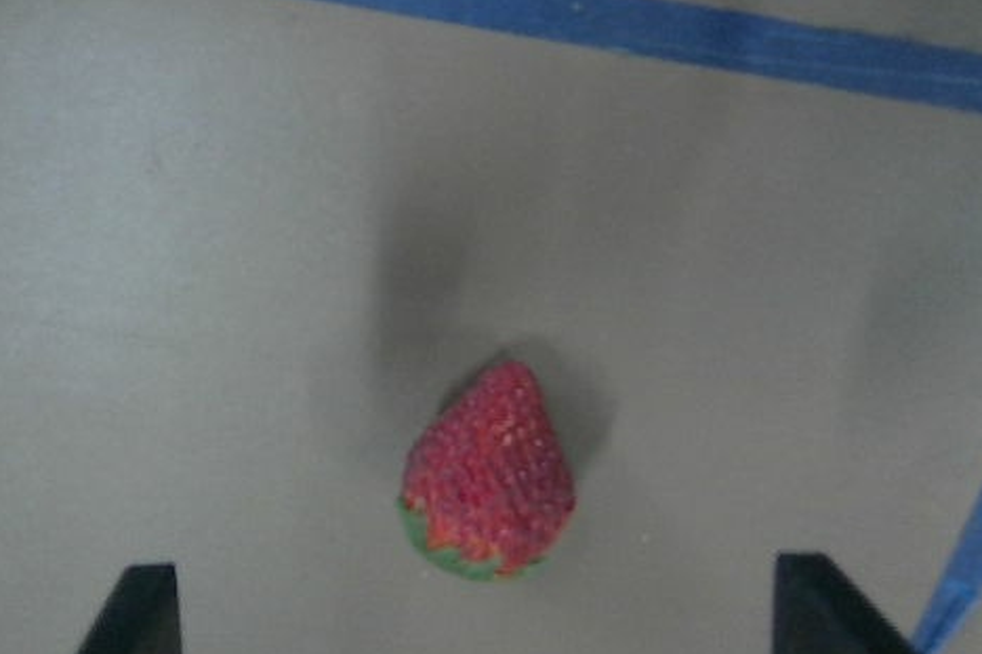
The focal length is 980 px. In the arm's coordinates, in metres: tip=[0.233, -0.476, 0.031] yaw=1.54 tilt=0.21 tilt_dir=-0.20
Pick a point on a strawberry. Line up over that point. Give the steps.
Strawberry: at (488, 491)
Where the gripper would land: (468, 544)
Error right in the picture ≈ 0.004 m
Error up in the picture ≈ 0.008 m
Picture right, in the arm's axes = (cos(yaw), sin(yaw)) = (cos(1.54), sin(1.54)) = (0.031, 1.000)
Picture up, in the arm's axes = (-sin(yaw), cos(yaw)) = (-1.000, 0.031)
Move = error right × picture right + error up × picture up = 0.004 × (0.031, 1.000) + 0.008 × (-1.000, 0.031) = (-0.008, 0.004) m
New position = tip + move = (0.233, -0.476) + (-0.008, 0.004) = (0.225, -0.472) m
Distance to move = √((-0.008)² + 0.004²) = 0.009 m
Lined up to begin with (within 0.02 m)? 0.009 < 0.02, so yes
